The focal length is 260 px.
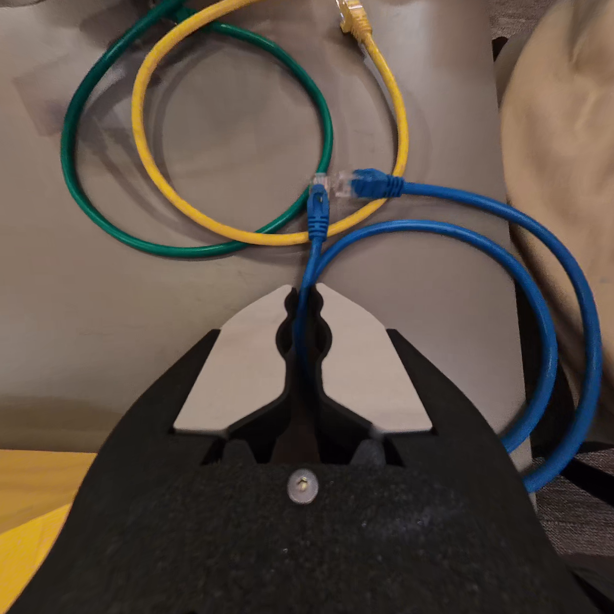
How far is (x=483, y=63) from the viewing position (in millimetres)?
179

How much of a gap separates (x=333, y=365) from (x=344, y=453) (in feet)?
0.249

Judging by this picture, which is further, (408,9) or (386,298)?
(408,9)

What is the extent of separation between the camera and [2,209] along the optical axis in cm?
15.9

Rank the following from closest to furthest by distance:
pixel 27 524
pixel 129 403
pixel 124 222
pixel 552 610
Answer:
1. pixel 552 610
2. pixel 27 524
3. pixel 129 403
4. pixel 124 222

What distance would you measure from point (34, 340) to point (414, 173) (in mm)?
243

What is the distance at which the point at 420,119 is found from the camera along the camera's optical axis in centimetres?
17.1

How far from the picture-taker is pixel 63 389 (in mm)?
138

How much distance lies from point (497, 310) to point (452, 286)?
2.8 cm

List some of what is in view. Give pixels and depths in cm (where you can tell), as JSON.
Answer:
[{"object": "yellow cord", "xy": [139, 140]}, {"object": "loose yellow plug", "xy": [354, 15], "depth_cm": 17.0}, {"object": "blue ethernet cord", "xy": [545, 332]}]

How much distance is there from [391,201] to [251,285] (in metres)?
0.099

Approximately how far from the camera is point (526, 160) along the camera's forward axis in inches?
8.18

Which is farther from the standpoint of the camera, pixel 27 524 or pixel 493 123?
pixel 493 123

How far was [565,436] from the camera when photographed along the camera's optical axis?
0.429 ft

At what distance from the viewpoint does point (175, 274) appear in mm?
151

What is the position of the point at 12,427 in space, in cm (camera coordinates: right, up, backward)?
(-15.3, -6.3, -13.4)

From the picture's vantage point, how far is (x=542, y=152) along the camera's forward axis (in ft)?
0.661

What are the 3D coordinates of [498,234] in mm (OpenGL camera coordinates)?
(114, 43, -154)
